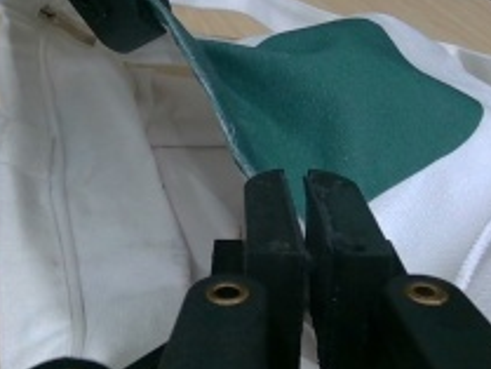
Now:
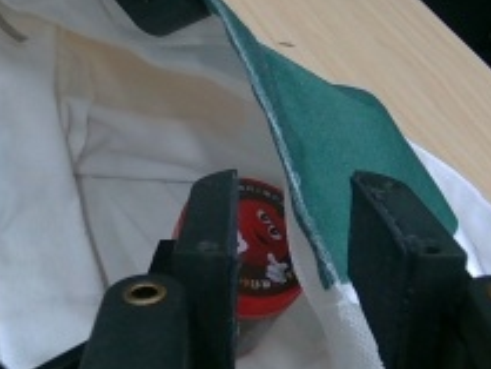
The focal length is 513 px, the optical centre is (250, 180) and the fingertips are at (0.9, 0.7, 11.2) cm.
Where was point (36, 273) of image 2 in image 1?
[115, 223]
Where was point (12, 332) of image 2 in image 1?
[93, 274]
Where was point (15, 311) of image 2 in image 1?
[96, 255]
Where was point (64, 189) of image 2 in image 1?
[139, 149]
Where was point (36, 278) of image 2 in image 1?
[116, 227]
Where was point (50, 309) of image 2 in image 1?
[129, 253]
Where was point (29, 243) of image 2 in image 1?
[108, 197]
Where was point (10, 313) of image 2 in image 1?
[91, 257]
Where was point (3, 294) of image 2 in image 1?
[85, 241]
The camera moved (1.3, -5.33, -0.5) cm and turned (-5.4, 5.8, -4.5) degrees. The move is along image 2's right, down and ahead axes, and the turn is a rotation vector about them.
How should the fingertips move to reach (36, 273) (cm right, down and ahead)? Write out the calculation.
Same point in image 1: (115, 223)
Lens distortion: small
With the camera's turn undone = (115, 223) rotated by (5.4, -5.8, 4.5) degrees = (57, 162)
Disparity in y = 162 - 273 = -111 px
Pixels from centre = 162 - 180 = -18 px
Depth = (focal length * move down - pixels from centre * move ahead) / disparity = (513 * (-5.33) - (-18) * (-0.5)) / (-111) = (-2734.29 - 9) / (-111) = -2743.29 / (-111) = 24.7 cm
Right of the camera = (x - centre x) * depth / focal length = (36 - 250) * 24.7 / 513 = -10.3 cm
Down from the camera = (y - centre y) * depth / focal length = (273 - 180) * 24.7 / 513 = 4.5 cm
Offset = (right, down, depth) - fingertips = (-10.3, 4.5, 24.7) - (0.9, 0.7, 11.2) = (-11.2, 3.8, 13.5) cm
Is that point where the fingertips would close? no
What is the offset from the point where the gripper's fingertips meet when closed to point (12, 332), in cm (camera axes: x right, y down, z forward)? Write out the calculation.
Same point in image 1: (93, 274)
Lens distortion: small
With the camera's turn undone = (93, 274) rotated by (5.4, -5.8, 4.5) degrees = (31, 212)
Disparity in y = 212 - 332 = -120 px
Pixels from centre = 212 - 180 = 32 px
Depth = (focal length * move down - pixels from centre * move ahead) / disparity = (513 * (-5.33) - 32 * (-0.5)) / (-120) = (-2734.29 - (-16)) / (-120) = -2718.29 / (-120) = 22.7 cm
Right of the camera = (x - centre x) * depth / focal length = (12 - 250) * 22.7 / 513 = -10.5 cm
Down from the camera = (y - centre y) * depth / focal length = (332 - 180) * 22.7 / 513 = 6.7 cm
Offset = (right, down, depth) - fingertips = (-10.5, 6.7, 22.7) - (0.9, 0.7, 11.2) = (-11.4, 6.0, 11.5) cm
Is that point where the fingertips would close? no
